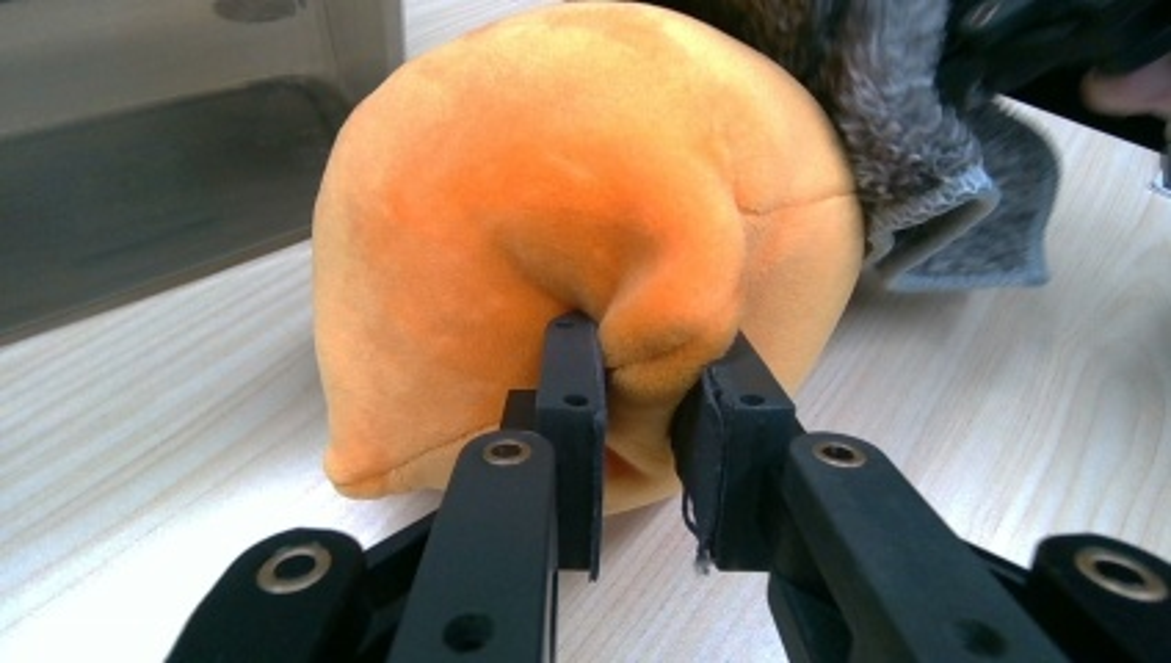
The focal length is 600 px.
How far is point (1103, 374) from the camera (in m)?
0.217
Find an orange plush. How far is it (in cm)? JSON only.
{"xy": [581, 236], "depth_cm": 9.5}
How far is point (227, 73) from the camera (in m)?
0.297
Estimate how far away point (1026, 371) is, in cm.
21.5
